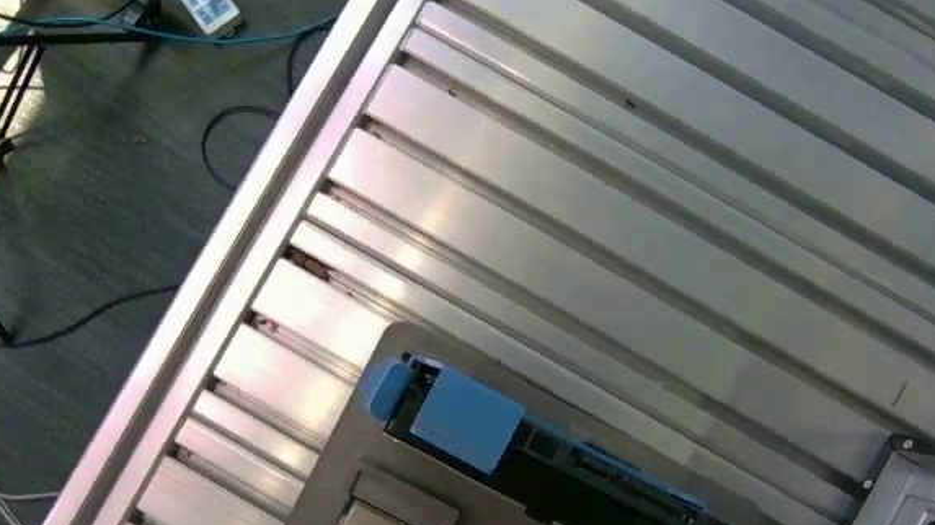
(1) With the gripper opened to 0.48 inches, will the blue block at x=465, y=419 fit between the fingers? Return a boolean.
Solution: False
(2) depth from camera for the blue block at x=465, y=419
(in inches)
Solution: 7.1 inches
